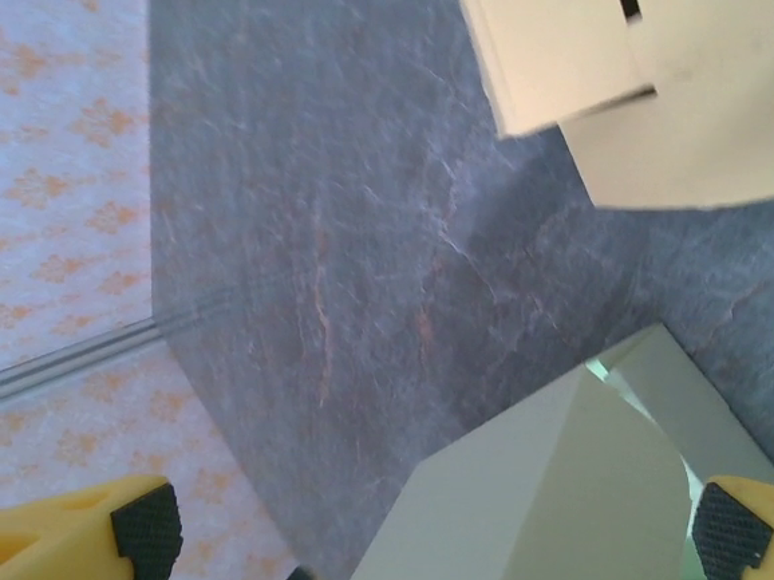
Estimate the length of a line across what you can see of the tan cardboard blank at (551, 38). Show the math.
True span: about 4.5 cm
Edge pixels: (480, 63), (622, 15)
Apparent span = sqrt((622 - 480)^2 + (63 - 15)^2) = 150 px
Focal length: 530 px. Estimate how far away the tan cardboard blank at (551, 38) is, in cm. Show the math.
Distance from the camera = focal length * true span / apparent span = 530 * 4.5 / 150 = 15.9 cm
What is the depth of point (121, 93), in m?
0.46
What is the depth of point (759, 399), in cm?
17.4
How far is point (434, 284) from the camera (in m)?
0.28
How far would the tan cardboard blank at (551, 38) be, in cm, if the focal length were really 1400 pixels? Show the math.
Distance from the camera = focal length * true span / apparent span = 1400 * 4.5 / 150 = 42.0 cm
